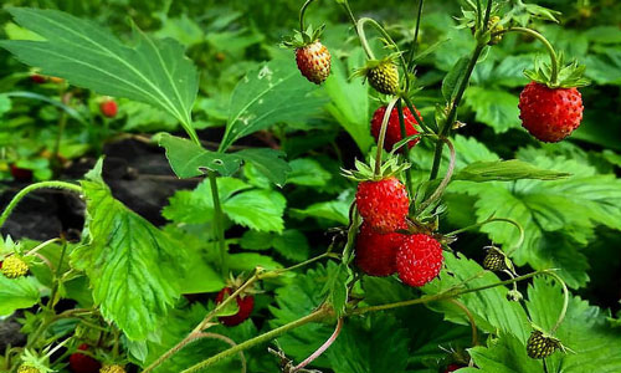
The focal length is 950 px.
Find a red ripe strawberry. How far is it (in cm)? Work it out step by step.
Pixel: (550, 111)
Edge pixels: (519, 103), (581, 119)
Apparent size = √((581 - 519)² + (119 - 103)²) = 64 px
Actual size ≈ 1.3 cm
Distance from the camera = focal length × actual size / apparent size = 950 × 1.3 / 64 = 19.3 cm
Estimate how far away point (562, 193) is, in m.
0.28
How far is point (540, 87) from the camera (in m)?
0.19
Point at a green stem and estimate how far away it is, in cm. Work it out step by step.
Pixel: (441, 295)
Edge pixels: (352, 312), (545, 270)
Apparent size = √((545 - 352)² + (312 - 270)²) = 198 px
Actual size ≈ 4.5 cm
Distance from the camera = focal length × actual size / apparent size = 950 × 4.5 / 198 = 21.6 cm
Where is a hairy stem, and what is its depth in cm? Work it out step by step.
Pixel: (406, 146)
Edge pixels: (411, 195), (421, 1)
Apparent size = √((421 - 411)² + (195 - 1)²) = 194 px
Actual size ≈ 4.3 cm
Distance from the camera = focal length × actual size / apparent size = 950 × 4.3 / 194 = 21.1 cm
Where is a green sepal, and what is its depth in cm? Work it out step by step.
Pixel: (563, 76)
Edge pixels: (524, 71), (590, 81)
Apparent size = √((590 - 524)² + (81 - 71)²) = 67 px
Actual size ≈ 1.3 cm
Distance from the camera = focal length × actual size / apparent size = 950 × 1.3 / 67 = 18.4 cm
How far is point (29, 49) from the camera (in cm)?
23.5
